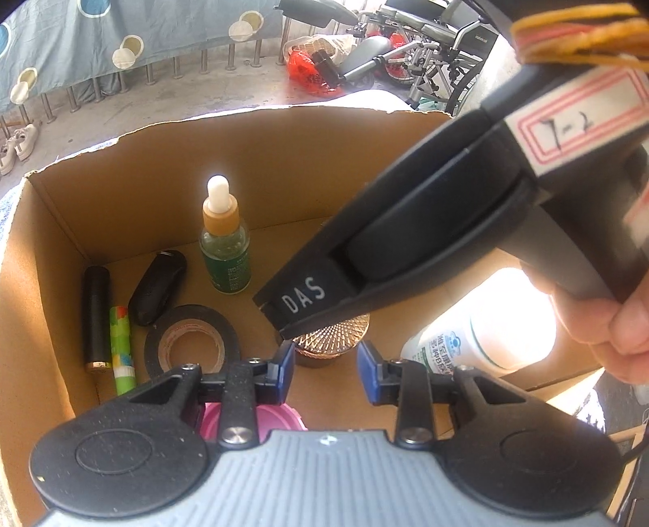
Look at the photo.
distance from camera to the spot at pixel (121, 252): 20.6 cm
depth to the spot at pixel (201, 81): 124.5 cm
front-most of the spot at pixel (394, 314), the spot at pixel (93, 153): the spot at pixel (93, 153)
